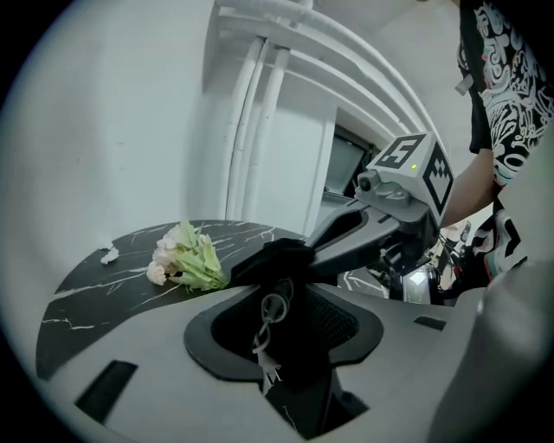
Which is further into the scene, the surface at (384, 122) or the surface at (215, 212)? Answer: the surface at (384, 122)
Depth estimate for the surface at (357, 203), please. Give it in cm. A rough figure will do. Answer: 15 cm
In terms of depth, which comes first from the camera: the surface at (168, 285) or the surface at (200, 227)? Answer: the surface at (168, 285)
Tell me the distance from the viewpoint to the surface at (340, 161). Give it in cm. A rough figure will do. Answer: 158 cm
Tell me the distance from the viewpoint to the surface at (377, 182). Give it in cm. A rough figure will do. Answer: 12 cm
Straight-line distance, the surface at (200, 227) to the surface at (357, 203) (cm)? A rough figure will do. Answer: 51 cm
